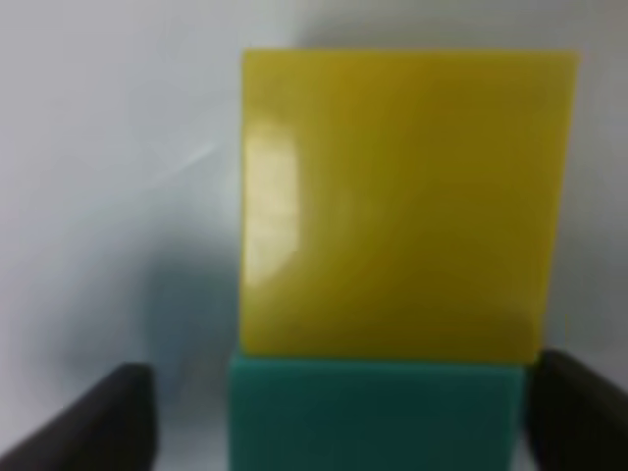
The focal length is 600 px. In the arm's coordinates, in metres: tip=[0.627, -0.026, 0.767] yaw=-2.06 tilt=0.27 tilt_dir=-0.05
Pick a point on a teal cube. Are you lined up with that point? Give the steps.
Teal cube: at (373, 412)
Where the gripper would land: (328, 385)
Gap right in the image ≈ 0.008 m
Gap up in the image ≈ 0.006 m, ignoring height (the point only appears below the landing spot because of the viewpoint)
Image right, in the arm's axes = (cos(yaw), sin(yaw)) = (cos(-2.06), sin(-2.06)) = (-0.470, -0.883)
Image up, in the arm's axes = (-sin(yaw), cos(yaw)) = (0.883, -0.470)
Move = gap right × image right + gap up × image up = 0.008 × (-0.470, -0.883) + 0.006 × (0.883, -0.470) = (0.002, -0.010) m
Goal = tip + move = (0.627, -0.026) + (0.002, -0.010) = (0.629, -0.036) m
Length of the move = √(0.002² + (-0.010)²) = 0.010 m
Lined up (within 0.02 m)? 0.010 < 0.02, so yes
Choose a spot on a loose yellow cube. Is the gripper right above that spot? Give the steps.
Loose yellow cube: at (402, 206)
Where the gripper would land: (328, 385)
Gap right in the image ≈ 0.012 m
Gap up in the image ≈ 0.039 m
Image right, in the arm's axes = (cos(yaw), sin(yaw)) = (cos(-2.06), sin(-2.06)) = (-0.470, -0.883)
Image up, in the arm's axes = (-sin(yaw), cos(yaw)) = (0.883, -0.470)
Move = gap right × image right + gap up × image up = 0.012 × (-0.470, -0.883) + 0.039 × (0.883, -0.470) = (0.029, -0.029) m
Goal = tip + move = (0.627, -0.026) + (0.029, -0.029) = (0.656, -0.055) m
Length of the move = √(0.029² + (-0.029)²) = 0.041 m
Lined up (within 0.02 m)? 0.041 ≥ 0.02, so no
